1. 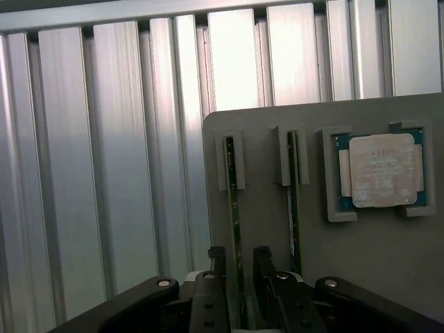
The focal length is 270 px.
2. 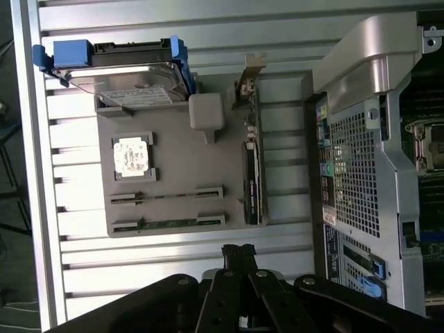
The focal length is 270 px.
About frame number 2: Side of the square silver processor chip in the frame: left.
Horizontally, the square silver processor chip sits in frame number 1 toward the right.
